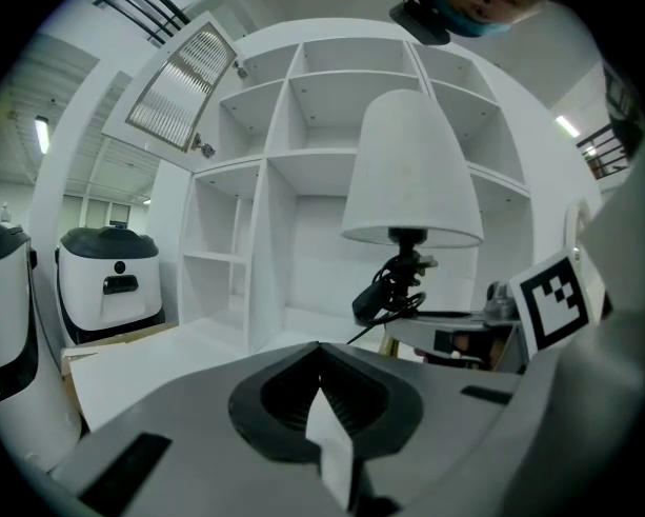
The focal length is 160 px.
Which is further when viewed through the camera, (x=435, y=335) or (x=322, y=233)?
(x=322, y=233)

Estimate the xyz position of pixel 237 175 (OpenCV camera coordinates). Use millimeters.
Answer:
(-238, -236, 386)

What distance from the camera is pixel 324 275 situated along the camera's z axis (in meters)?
0.56

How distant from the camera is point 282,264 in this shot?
49.3 cm

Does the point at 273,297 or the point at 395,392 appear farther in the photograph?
the point at 273,297

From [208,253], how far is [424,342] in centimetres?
49.4

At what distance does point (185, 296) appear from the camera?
0.41 meters

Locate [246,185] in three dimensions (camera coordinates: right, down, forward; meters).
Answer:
(-0.242, -0.235, 0.457)

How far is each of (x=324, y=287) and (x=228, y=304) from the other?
1.405ft

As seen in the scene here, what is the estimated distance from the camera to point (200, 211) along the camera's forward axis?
0.43 metres

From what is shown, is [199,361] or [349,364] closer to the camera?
[349,364]

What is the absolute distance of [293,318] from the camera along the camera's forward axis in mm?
556

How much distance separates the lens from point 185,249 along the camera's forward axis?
1.304ft

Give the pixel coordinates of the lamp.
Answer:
[410,171]

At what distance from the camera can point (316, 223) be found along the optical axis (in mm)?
564

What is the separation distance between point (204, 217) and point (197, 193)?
0.08m

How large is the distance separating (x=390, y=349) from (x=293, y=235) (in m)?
0.47

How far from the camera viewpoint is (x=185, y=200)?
0.39 metres
